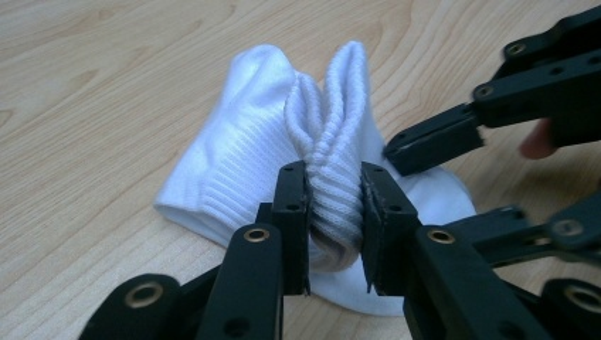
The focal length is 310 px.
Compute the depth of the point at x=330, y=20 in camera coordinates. 9.5 inches
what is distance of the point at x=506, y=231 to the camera 3.8 inches
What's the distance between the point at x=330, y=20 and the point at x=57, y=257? 9.1 inches
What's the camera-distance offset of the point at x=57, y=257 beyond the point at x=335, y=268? 1.2 inches
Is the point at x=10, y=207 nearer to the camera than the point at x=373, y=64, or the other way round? The point at x=10, y=207
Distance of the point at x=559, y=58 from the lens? 4.9 inches
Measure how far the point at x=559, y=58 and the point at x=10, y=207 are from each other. 9.9 inches
